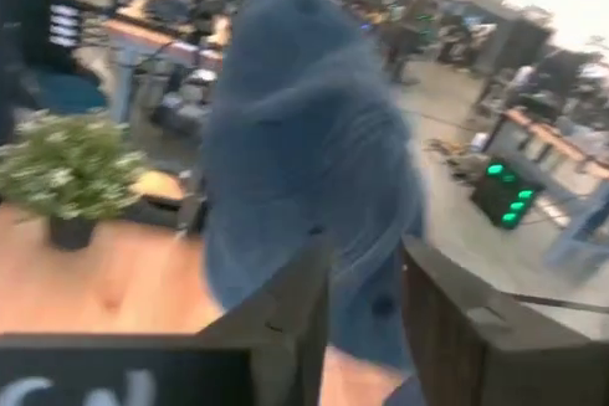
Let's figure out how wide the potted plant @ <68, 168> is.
17.6cm

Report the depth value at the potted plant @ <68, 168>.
53.7cm

